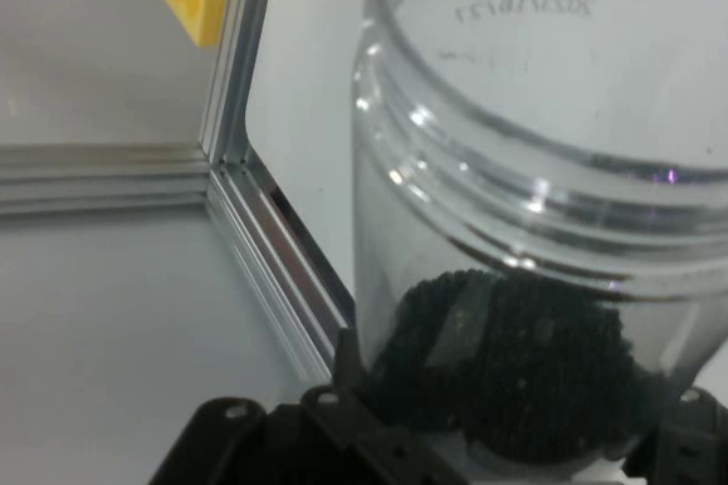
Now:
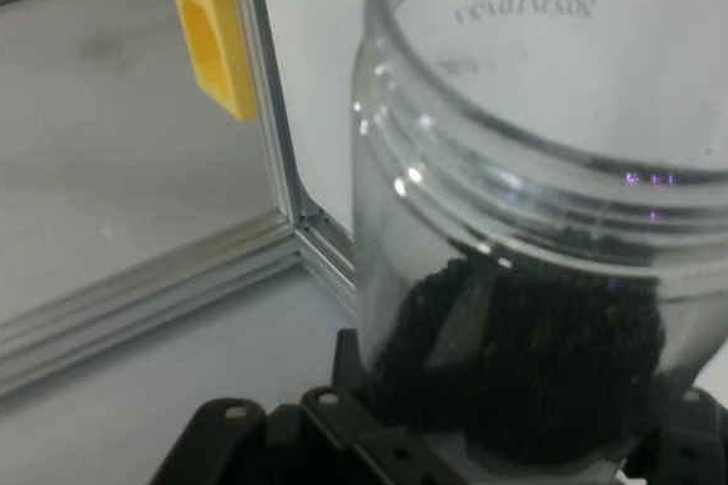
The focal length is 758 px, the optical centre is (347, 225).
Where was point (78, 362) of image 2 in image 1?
out of view
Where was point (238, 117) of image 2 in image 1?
[196, 42]
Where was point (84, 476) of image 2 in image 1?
out of view
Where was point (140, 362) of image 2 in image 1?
[11, 241]
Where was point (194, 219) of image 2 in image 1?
[107, 125]
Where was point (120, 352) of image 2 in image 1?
out of view
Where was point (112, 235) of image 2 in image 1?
[17, 110]
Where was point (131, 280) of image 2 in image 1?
[30, 158]
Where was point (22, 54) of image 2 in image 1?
out of view
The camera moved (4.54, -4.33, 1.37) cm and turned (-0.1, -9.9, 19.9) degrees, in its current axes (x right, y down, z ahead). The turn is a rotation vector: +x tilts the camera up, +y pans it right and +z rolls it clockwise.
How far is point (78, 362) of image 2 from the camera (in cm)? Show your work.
In image 1: out of view, so can't triangulate
Depth by eye ≈ 89.4 cm
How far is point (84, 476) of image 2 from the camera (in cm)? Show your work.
In image 1: out of view, so can't triangulate
Depth by eye ≈ 76.9 cm
